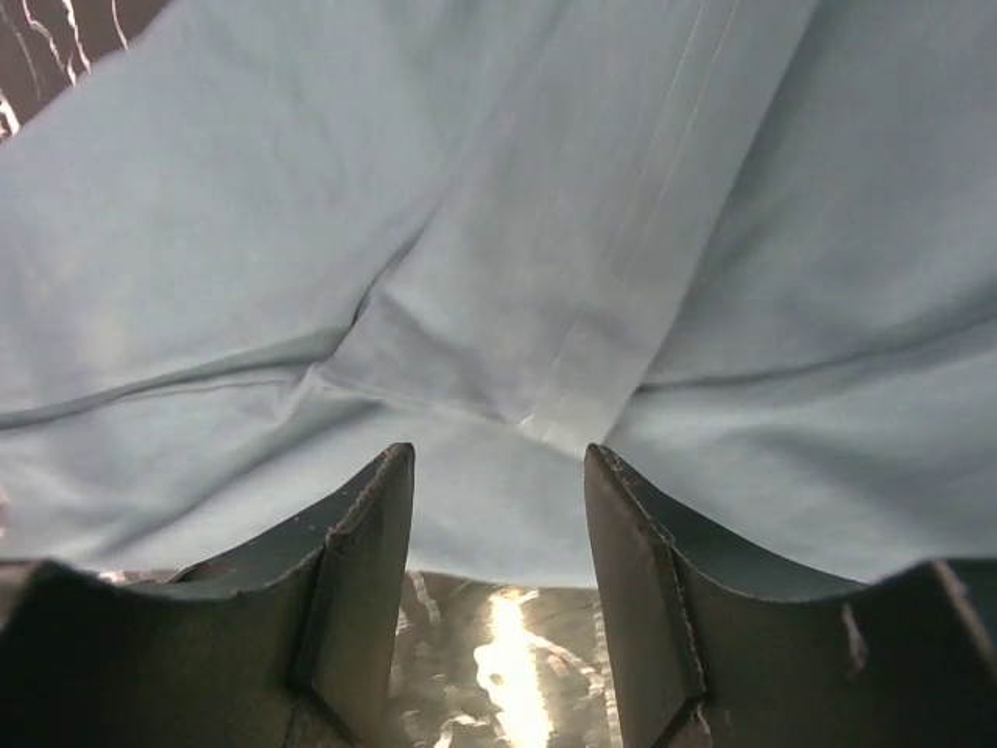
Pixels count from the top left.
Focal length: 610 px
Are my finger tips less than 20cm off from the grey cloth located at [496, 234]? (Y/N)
Y
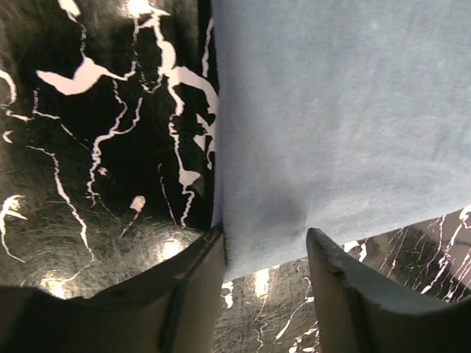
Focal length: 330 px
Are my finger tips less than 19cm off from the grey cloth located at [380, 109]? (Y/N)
Y
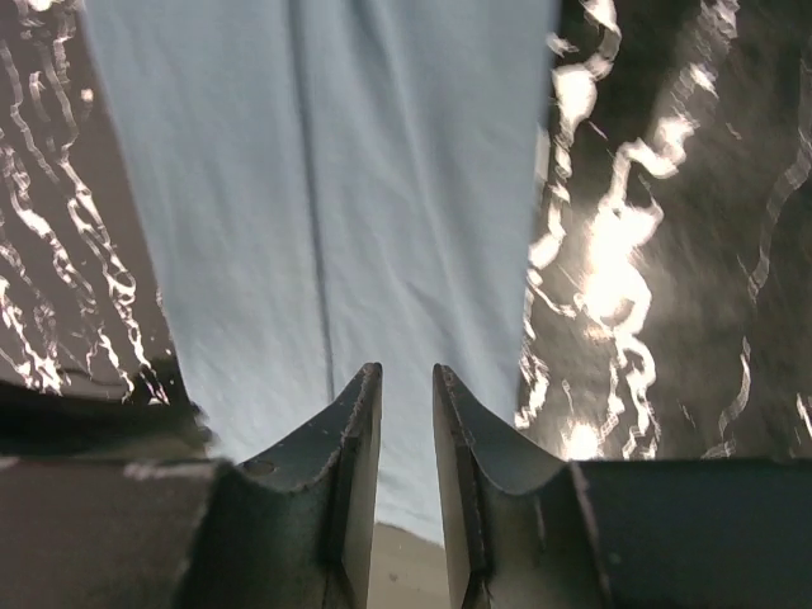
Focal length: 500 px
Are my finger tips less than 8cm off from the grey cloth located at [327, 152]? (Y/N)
N
